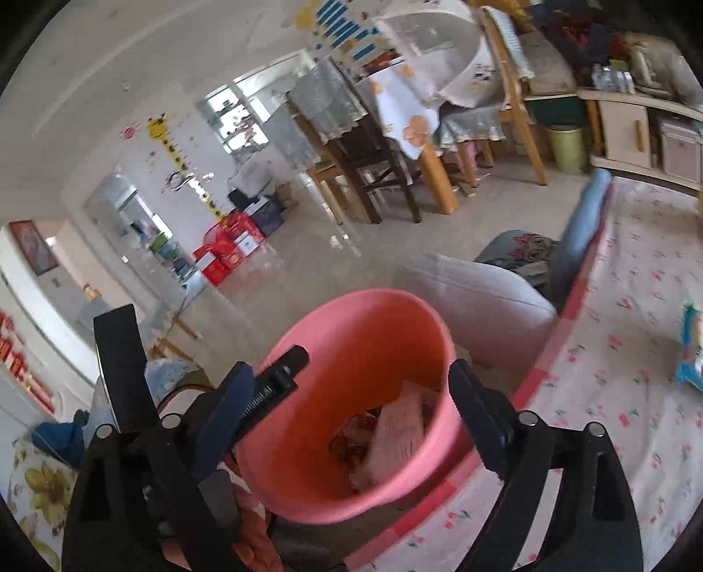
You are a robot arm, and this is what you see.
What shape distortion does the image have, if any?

Curved, fisheye-style distortion

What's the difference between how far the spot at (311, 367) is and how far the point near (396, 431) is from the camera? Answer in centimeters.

My estimate is 4.5 cm.

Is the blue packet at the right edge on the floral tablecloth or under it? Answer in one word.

On

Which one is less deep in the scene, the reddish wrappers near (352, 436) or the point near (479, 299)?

The point near (479, 299) is nearer.

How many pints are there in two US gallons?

There are 16 US pints in two US gallons.

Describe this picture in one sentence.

A tilted wide-angle view of a home living area shows a black gripper at a pink bin, with a cloth-covered table, chairs and a cabinet around it.

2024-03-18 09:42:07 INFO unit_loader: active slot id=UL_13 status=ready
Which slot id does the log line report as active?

The active slot id is UL_13.

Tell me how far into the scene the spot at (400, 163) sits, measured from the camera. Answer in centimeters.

The camera is 119.1 cm from the spot at (400, 163).

